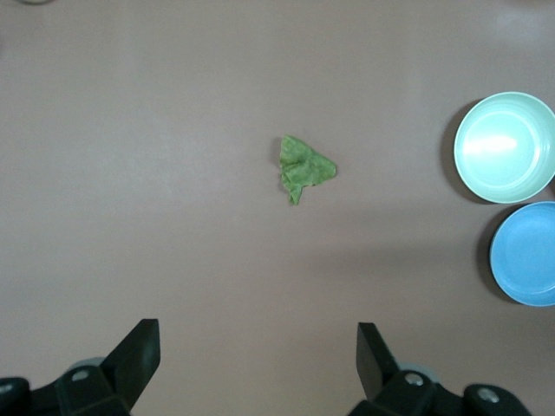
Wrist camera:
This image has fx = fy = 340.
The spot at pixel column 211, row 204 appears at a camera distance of 0.624 m.
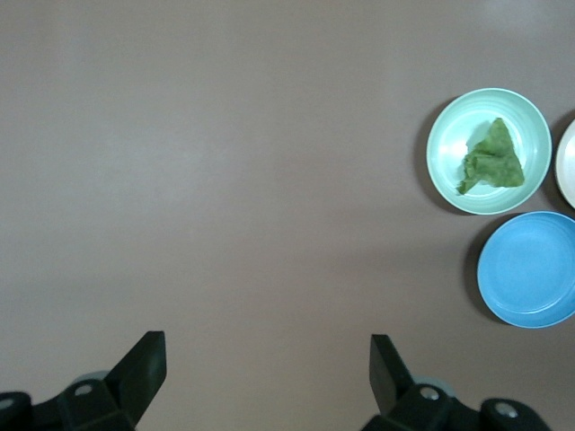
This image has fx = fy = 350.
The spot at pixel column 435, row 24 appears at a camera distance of 0.552 m.
